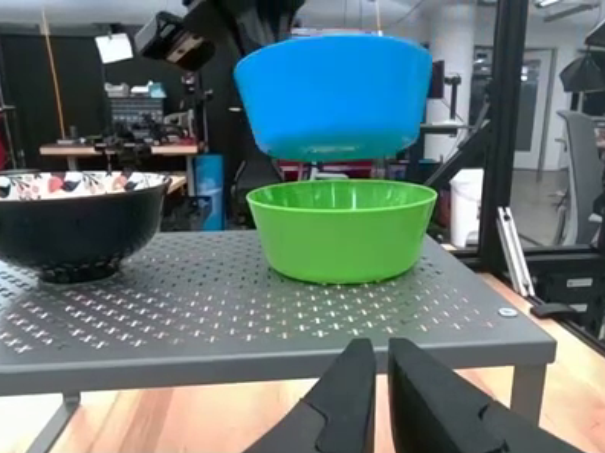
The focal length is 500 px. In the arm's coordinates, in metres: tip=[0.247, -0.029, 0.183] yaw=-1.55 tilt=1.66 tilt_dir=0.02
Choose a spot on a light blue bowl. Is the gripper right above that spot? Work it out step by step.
Light blue bowl: at (335, 95)
Spot straight below the gripper: below the picture
Gap right in the picture ~ -0.013 m
Gap up in the picture ~ 0.159 m
Picture right, in the arm's axes = (cos(yaw), sin(yaw)) = (cos(-1.55), sin(-1.55)) = (0.021, -1.000)
Picture up, in the arm's axes = (-sin(yaw), cos(yaw)) = (1.000, 0.021)
Move = gap right * picture right + gap up * picture up = -0.013 * (0.021, -1.000) + 0.159 * (1.000, 0.021) = (0.159, 0.016) m
Target = tip + move = (0.247, -0.029) + (0.159, 0.016) = (0.406, -0.013) m
Distance to move = sqrt(0.159**2 + 0.016**2) = 0.160 m
Lined up (within 0.02 m)? 0.160 >= 0.02, so no
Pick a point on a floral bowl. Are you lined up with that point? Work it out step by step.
Floral bowl: at (61, 217)
Spot straight below the gripper: below the picture
Gap right in the picture ~ -0.149 m
Gap up in the picture ~ 0.143 m
Picture right, in the arm's axes = (cos(yaw), sin(yaw)) = (cos(-1.55), sin(-1.55)) = (0.021, -1.000)
Picture up, in the arm's axes = (-sin(yaw), cos(yaw)) = (1.000, 0.021)
Move = gap right * picture right + gap up * picture up = -0.149 * (0.021, -1.000) + 0.143 * (1.000, 0.021) = (0.140, 0.152) m
Target = tip + move = (0.247, -0.029) + (0.140, 0.152) = (0.387, 0.123) m
Distance to move = sqrt(0.140**2 + 0.152**2) = 0.207 m
Lined up (within 0.02 m)? 0.207 >= 0.02, so no
